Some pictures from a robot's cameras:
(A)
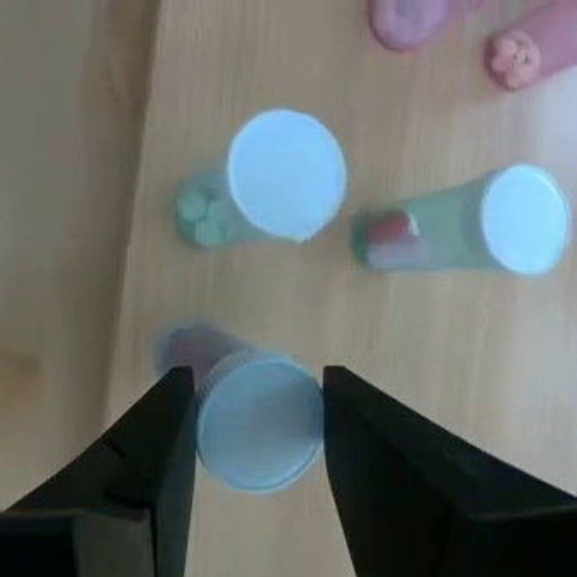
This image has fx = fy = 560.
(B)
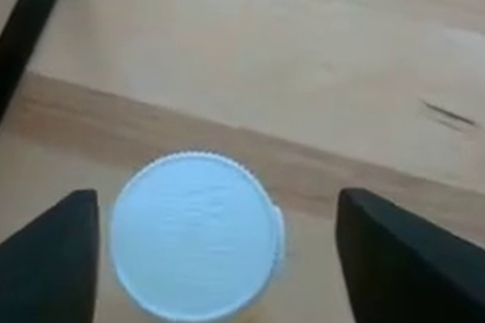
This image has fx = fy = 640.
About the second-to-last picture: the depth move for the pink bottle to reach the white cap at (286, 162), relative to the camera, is closer
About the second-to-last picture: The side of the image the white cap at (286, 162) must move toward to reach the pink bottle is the right.
